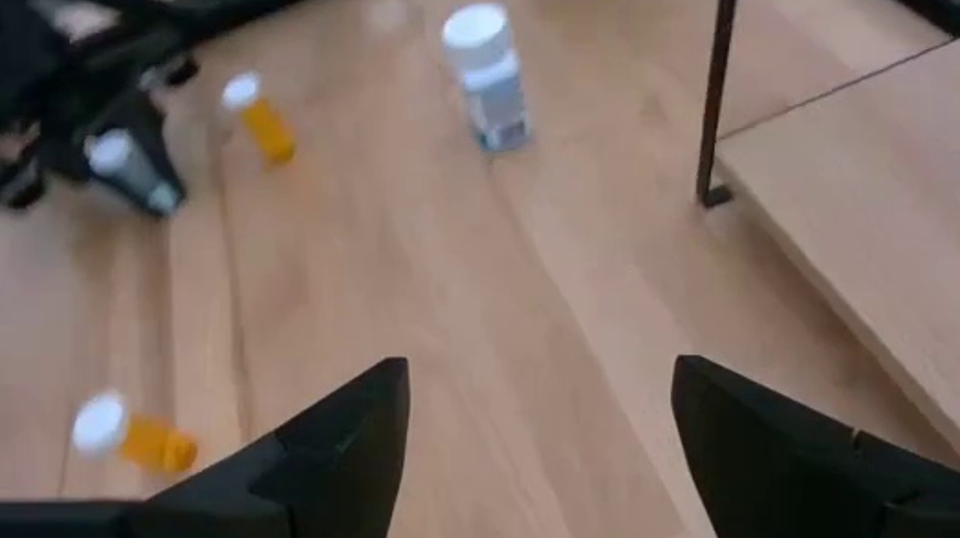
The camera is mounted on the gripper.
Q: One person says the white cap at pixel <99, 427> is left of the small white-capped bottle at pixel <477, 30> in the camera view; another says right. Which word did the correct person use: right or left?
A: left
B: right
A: A
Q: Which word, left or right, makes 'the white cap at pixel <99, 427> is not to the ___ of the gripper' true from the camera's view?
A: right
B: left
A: A
